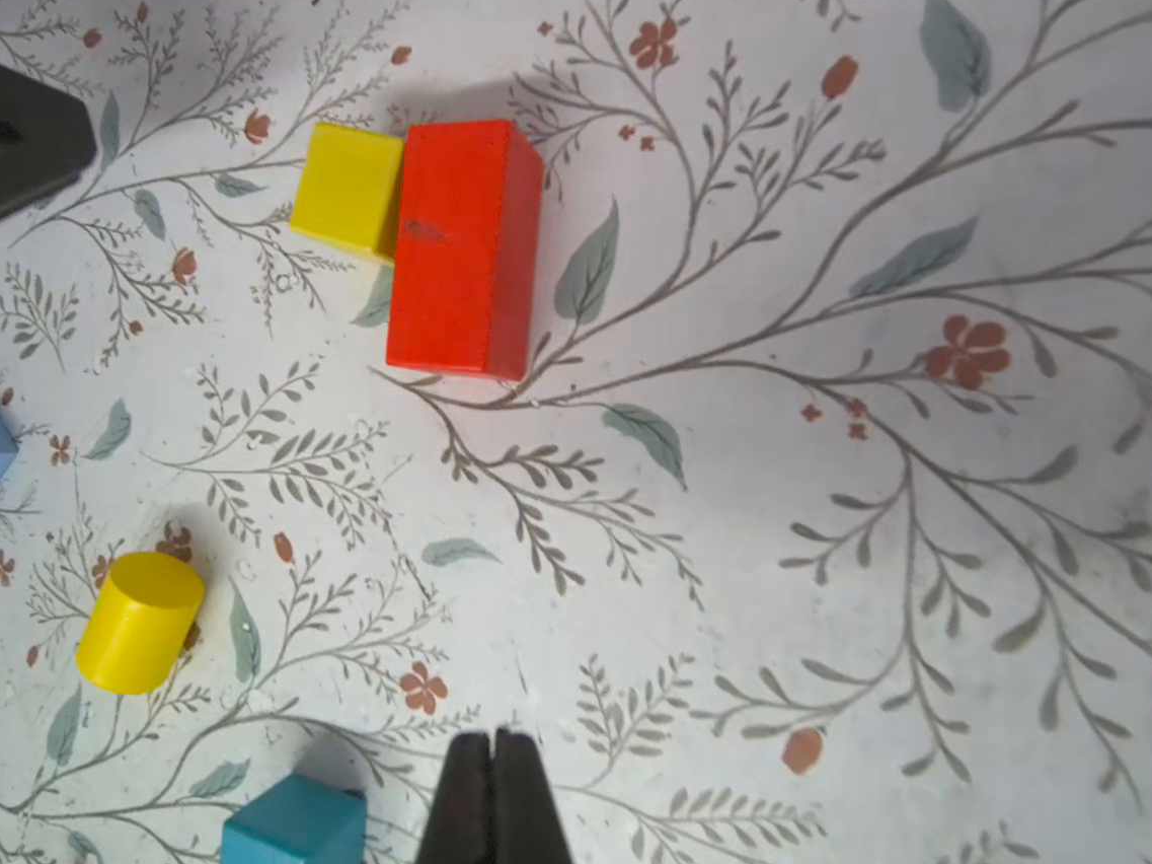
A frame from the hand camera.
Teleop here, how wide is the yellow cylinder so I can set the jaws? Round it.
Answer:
0.03 m
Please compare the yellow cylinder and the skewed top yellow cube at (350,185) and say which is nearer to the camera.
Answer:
the skewed top yellow cube
